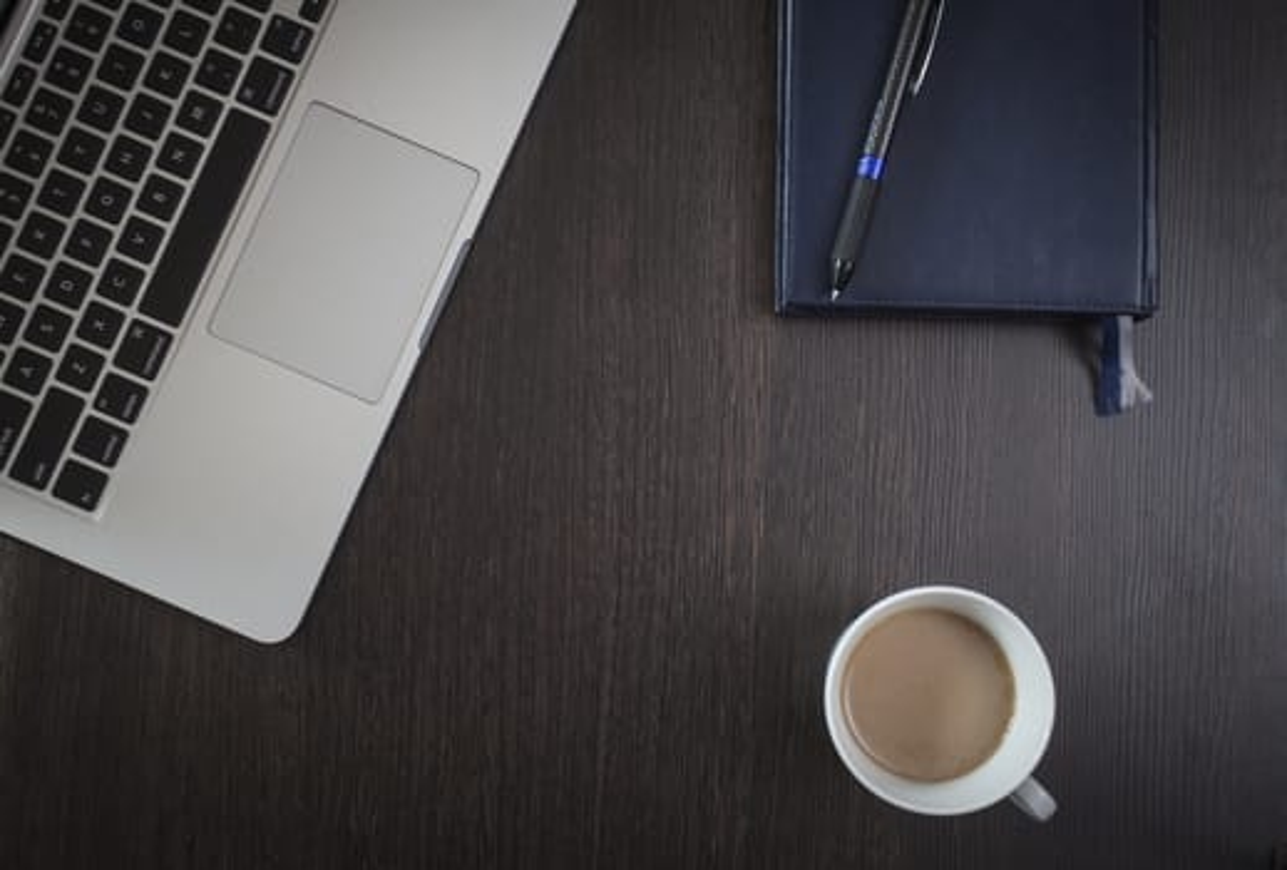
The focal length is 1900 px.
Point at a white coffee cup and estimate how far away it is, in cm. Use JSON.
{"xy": [1012, 744], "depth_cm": 75.9}
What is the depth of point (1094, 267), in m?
0.794
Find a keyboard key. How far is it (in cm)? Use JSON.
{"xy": [204, 219], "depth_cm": 78.0}
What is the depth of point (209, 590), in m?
0.775
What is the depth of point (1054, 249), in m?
0.793
